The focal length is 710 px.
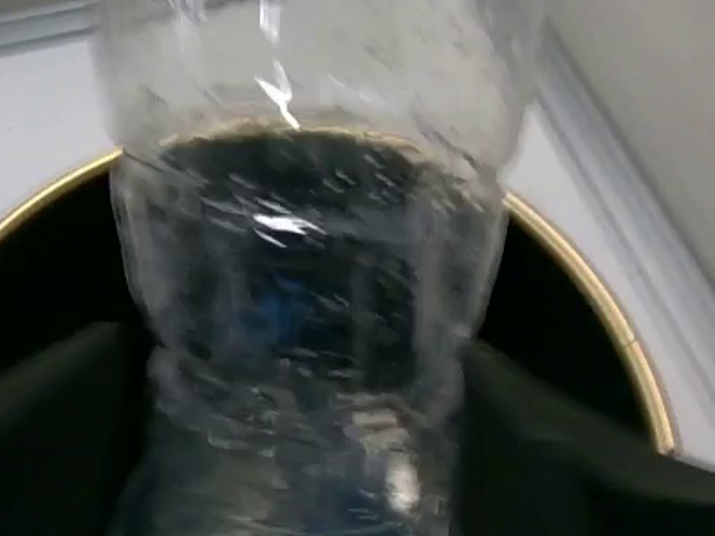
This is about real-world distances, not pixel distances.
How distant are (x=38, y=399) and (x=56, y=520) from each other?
21 mm

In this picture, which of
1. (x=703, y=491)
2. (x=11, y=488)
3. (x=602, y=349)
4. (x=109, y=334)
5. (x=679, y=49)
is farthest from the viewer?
(x=679, y=49)

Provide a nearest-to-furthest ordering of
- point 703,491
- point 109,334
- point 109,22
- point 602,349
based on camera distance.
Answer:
point 703,491, point 109,334, point 602,349, point 109,22

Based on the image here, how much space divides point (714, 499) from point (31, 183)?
55.1 cm

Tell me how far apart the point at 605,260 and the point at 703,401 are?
0.381ft

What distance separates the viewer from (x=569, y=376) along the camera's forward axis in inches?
9.41

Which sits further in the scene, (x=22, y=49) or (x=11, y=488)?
(x=22, y=49)

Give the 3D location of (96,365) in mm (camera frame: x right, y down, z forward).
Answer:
(-47, 17, 124)

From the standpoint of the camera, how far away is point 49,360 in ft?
0.38

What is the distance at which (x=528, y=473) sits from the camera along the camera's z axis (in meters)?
0.08

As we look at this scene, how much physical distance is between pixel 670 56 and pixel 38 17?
53.7 cm

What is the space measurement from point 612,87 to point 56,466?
575 mm

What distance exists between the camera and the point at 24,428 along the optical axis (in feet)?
0.30

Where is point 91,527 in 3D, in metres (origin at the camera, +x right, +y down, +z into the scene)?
(-0.047, 0.046, 0.121)

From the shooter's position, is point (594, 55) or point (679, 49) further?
point (594, 55)

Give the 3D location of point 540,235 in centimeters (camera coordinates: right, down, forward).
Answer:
(5.9, -1.1, 23.4)

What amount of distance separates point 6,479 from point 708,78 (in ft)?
1.68

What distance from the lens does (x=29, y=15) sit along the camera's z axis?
629 mm

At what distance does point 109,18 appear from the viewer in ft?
2.02

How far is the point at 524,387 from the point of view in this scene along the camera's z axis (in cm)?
10.8

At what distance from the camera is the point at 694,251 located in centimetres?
54.8

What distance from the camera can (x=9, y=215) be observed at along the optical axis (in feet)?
0.71

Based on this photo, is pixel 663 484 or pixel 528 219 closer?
pixel 663 484
